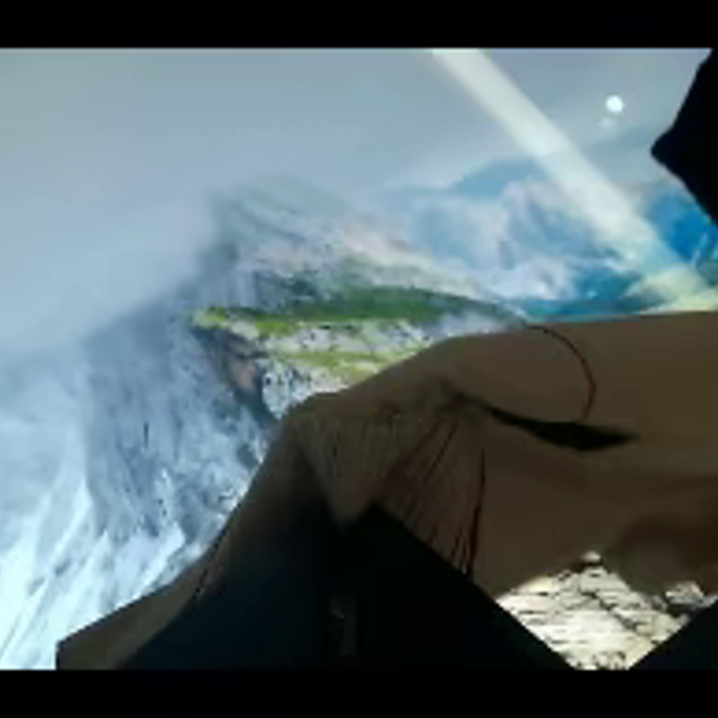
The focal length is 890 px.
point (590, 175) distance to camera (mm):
838
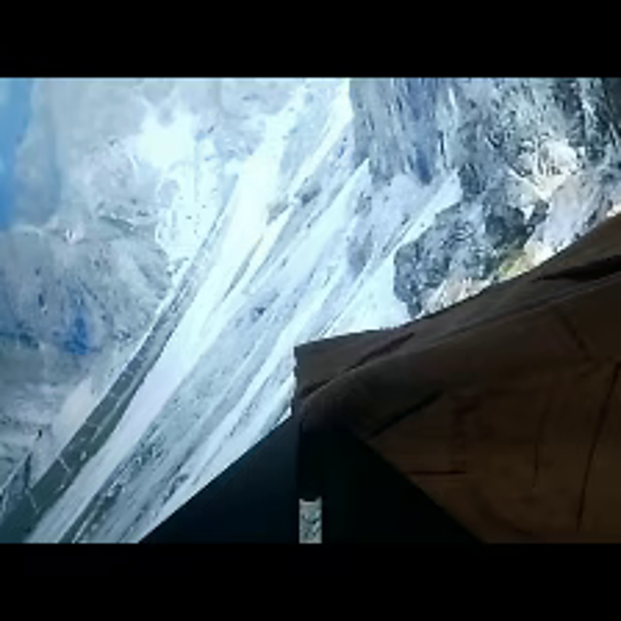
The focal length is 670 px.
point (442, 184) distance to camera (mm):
360
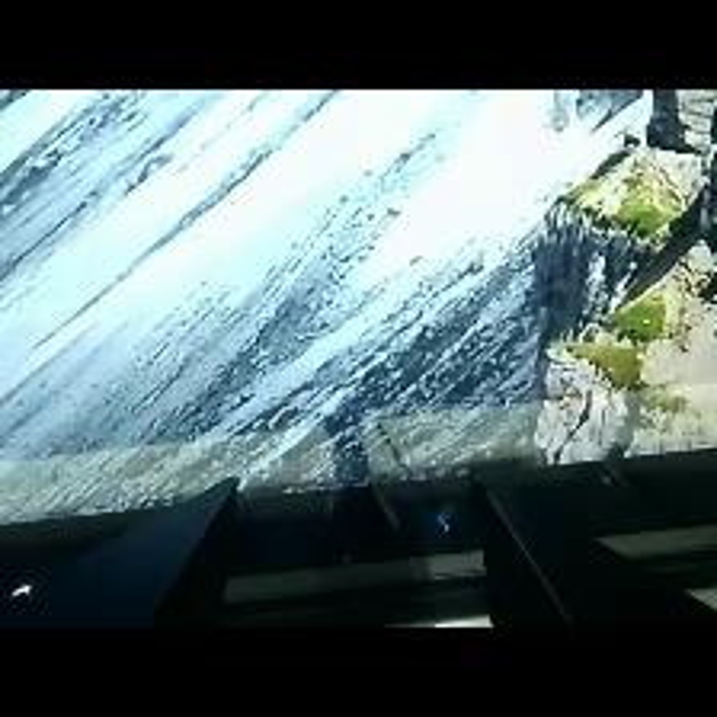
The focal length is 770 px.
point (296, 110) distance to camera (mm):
258
